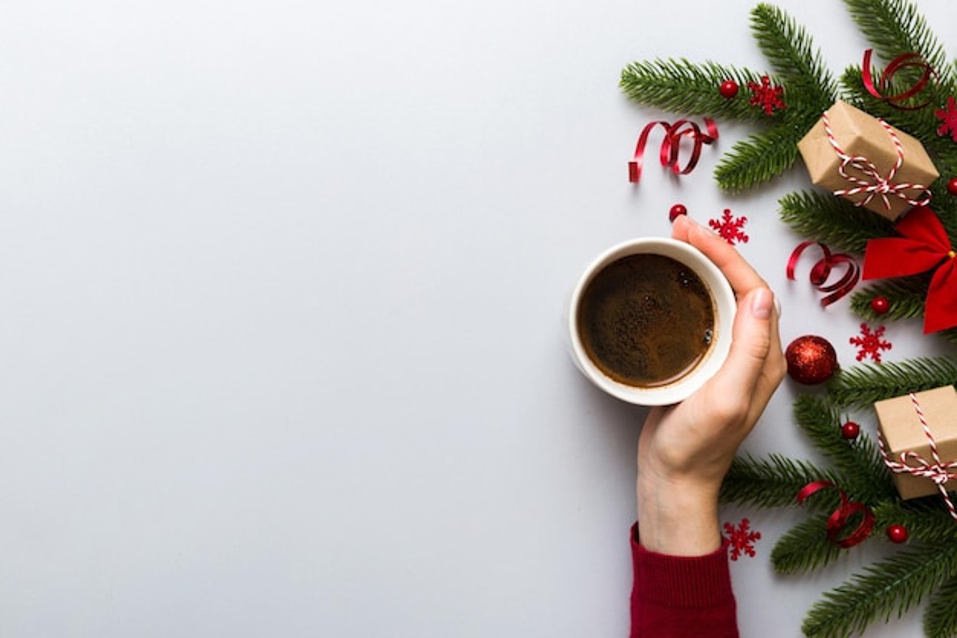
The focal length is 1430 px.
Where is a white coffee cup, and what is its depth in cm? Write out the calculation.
Position in the image: (716, 335)
Edges: (612, 395), (702, 253)
Span in pixels = √((702 - 612)² + (395 - 253)²) = 168 px
Real span ≈ 9.0 cm
Depth = focal length · real span / span in pixels = 1430 · 9.0 / 168 = 76.6 cm
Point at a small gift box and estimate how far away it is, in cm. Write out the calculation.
Position in the image: (867, 161)
Edges: (809, 132), (928, 199)
Span in pixels = √((928 - 809)² + (199 - 132)²) = 137 px
Real span ≈ 7.4 cm
Depth = focal length · real span / span in pixels = 1430 · 7.4 / 137 = 77.2 cm
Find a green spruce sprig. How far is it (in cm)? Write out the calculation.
Position in the image: (688, 87)
Edges: (621, 77), (762, 112)
Span in pixels = √((762 - 621)² + (112 - 77)²) = 145 px
Real span ≈ 8.1 cm
Depth = focal length · real span / span in pixels = 1430 · 8.1 / 145 = 79.9 cm
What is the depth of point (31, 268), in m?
0.78
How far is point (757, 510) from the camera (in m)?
0.81
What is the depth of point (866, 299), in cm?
80.6
